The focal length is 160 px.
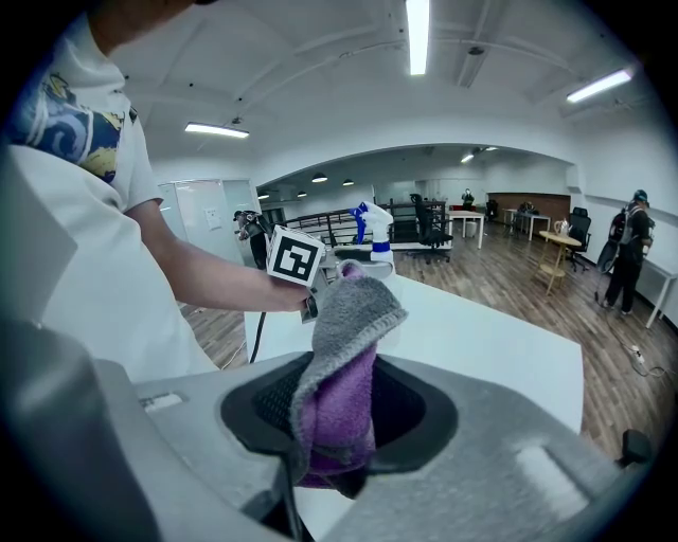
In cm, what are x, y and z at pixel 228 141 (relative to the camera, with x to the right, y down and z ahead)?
(-274.5, -321.1, 275.5)

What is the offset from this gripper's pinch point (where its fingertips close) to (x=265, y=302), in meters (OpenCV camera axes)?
(-0.113, -0.006, 0.132)

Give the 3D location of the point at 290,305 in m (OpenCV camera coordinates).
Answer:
(-0.083, 0.054, 0.255)

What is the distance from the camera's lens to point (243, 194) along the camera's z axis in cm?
358.1

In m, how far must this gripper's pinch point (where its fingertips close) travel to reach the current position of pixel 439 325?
0.370

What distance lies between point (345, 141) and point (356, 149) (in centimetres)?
29.2

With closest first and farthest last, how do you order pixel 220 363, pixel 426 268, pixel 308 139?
pixel 220 363 → pixel 426 268 → pixel 308 139

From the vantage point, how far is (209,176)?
2677 mm

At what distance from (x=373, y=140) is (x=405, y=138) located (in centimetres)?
61.3

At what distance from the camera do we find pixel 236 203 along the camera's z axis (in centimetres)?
344.9

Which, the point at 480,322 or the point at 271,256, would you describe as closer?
the point at 271,256

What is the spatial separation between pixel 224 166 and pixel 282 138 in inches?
61.48

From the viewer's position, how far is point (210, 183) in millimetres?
2739

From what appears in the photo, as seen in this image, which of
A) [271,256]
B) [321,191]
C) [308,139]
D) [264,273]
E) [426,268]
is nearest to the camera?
[271,256]

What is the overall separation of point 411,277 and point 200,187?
449.4cm

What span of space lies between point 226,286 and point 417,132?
3724 mm

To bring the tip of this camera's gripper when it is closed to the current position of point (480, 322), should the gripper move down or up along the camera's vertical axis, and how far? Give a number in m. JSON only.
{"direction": "down", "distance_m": 0.076}

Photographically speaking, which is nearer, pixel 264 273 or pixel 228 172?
pixel 264 273

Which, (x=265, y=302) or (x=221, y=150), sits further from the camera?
(x=221, y=150)

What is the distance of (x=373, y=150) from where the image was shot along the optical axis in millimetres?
2682

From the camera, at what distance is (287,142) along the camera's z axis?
300.9cm

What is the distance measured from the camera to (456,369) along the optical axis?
0.244 meters

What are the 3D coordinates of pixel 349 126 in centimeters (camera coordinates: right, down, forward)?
(15.8, -293.4, 254.4)

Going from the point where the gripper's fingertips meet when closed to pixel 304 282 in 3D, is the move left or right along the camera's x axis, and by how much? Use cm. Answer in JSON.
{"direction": "left", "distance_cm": 4.5}

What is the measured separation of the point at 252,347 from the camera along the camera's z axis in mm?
375

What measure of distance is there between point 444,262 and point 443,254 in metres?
0.259

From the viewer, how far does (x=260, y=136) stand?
9.893 ft
